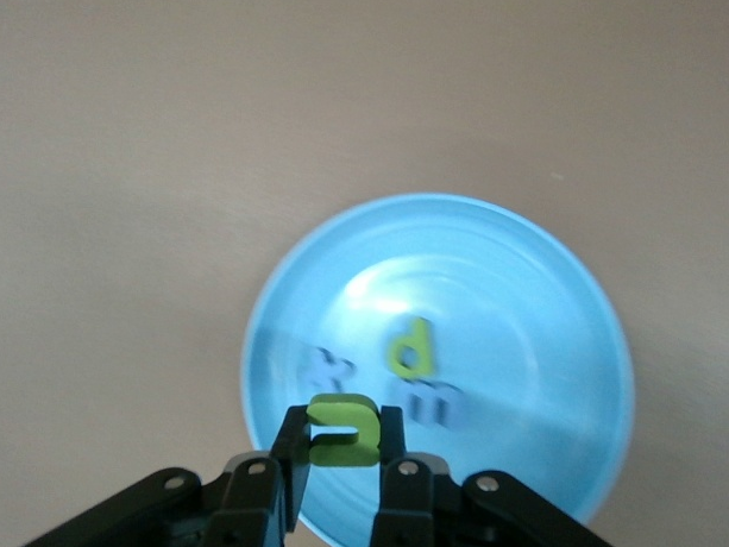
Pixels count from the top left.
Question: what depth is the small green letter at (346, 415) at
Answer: 5.7 inches

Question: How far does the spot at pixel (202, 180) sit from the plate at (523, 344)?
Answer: 8.5 inches

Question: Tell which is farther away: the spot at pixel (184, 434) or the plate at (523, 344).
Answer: the spot at pixel (184, 434)

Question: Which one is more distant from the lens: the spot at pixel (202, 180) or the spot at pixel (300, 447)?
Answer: the spot at pixel (202, 180)

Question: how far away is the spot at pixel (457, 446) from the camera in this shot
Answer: 9.9 inches

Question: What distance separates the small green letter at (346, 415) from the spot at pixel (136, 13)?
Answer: 12.2 inches

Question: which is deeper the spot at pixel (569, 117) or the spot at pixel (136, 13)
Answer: the spot at pixel (136, 13)

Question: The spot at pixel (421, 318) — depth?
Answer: 10.1 inches

